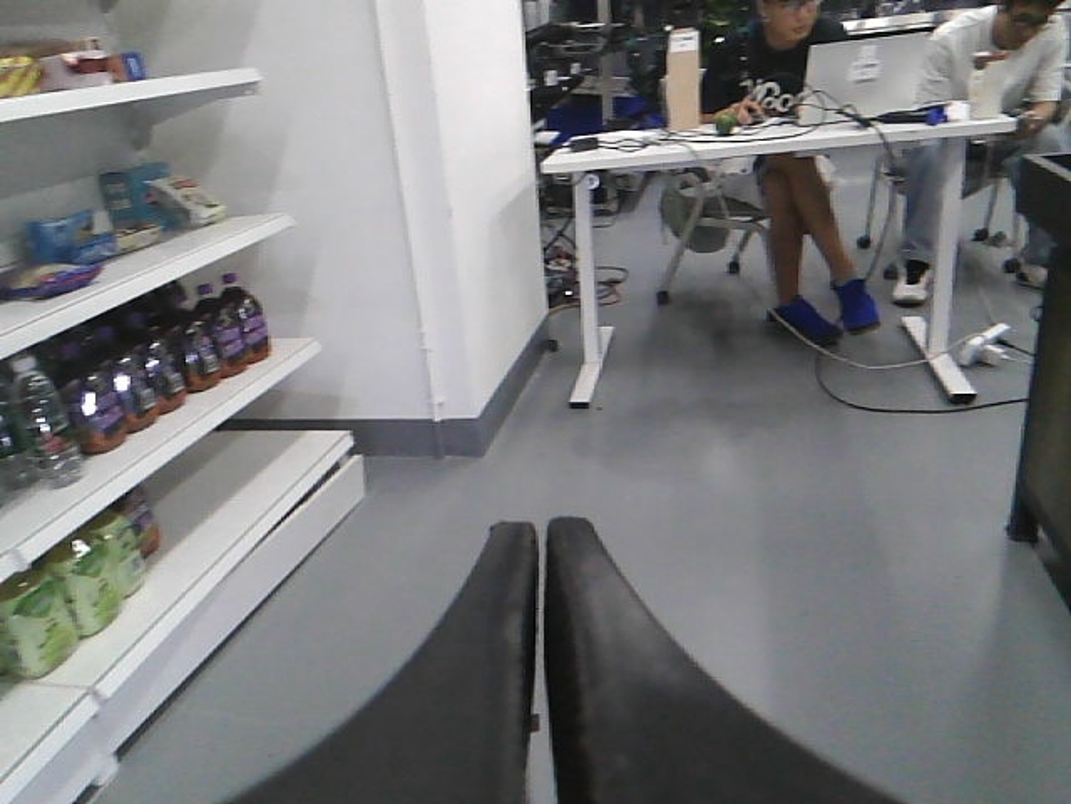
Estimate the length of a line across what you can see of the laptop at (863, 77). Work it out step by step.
Actual span ≈ 31.5 cm
Edge pixels: (805, 85), (921, 71)
Span in pixels = √((921 - 805)² + (85 - 71)²) = 117 px
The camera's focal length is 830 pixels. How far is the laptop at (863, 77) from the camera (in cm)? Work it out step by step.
Depth = focal length · actual span / span in pixels = 830 · 31.5 / 117 = 223.5 cm
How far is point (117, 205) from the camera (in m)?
1.788
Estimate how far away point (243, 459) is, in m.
1.973
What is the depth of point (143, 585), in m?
1.530
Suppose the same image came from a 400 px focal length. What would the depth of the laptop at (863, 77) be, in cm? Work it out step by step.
Depth = focal length · actual span / span in pixels = 400 · 31.5 / 117 = 107.7 cm
